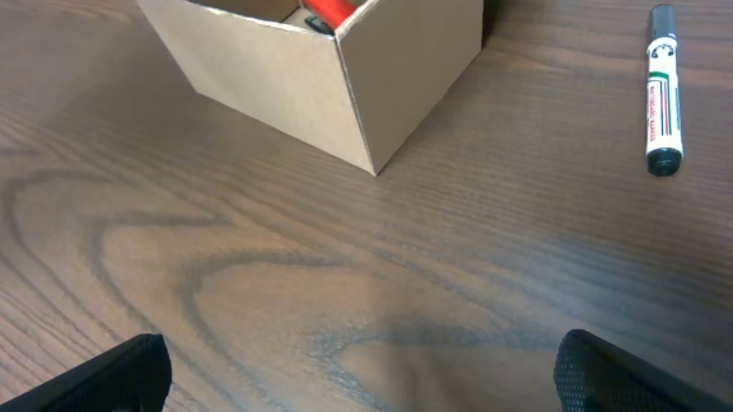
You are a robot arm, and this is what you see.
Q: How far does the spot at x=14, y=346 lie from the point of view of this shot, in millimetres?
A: 239 mm
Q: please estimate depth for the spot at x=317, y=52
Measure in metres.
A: 0.19 m
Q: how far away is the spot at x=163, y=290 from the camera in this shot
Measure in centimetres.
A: 24 cm
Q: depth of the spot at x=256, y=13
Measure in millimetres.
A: 355 mm
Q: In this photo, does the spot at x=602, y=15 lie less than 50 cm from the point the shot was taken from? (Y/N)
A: Y
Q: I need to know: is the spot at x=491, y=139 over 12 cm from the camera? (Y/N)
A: Y
